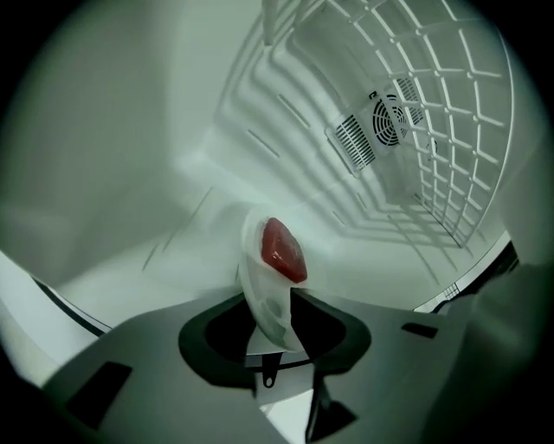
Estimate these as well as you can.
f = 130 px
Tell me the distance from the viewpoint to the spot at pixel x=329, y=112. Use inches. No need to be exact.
5 inches
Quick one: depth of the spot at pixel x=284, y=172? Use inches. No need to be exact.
7 inches
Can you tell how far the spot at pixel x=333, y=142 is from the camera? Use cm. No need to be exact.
16 centimeters
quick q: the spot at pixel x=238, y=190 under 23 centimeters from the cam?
Yes
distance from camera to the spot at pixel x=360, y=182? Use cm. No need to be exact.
21 centimeters
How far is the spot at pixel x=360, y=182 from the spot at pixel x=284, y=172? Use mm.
142 millimeters
